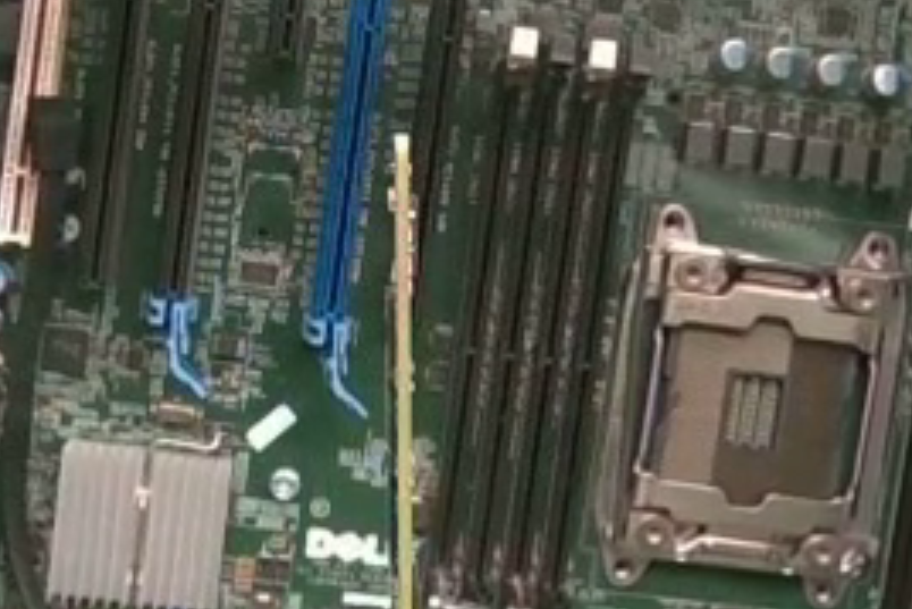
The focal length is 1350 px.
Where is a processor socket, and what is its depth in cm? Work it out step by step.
Position in the image: (757, 365)
Opposite edges: (732, 565), (767, 261)
Size in the image = sqrt((767 - 732)^2 + (565 - 261)^2) = 306 px
Real size: about 8.2 cm
Depth = focal length * real size / size in the image = 1350 * 8.2 / 306 = 36.2 cm
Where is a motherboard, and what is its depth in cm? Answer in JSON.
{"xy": [702, 144], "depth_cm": 35.2}
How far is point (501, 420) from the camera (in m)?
0.354
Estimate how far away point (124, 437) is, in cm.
35.3
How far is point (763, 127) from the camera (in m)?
0.354
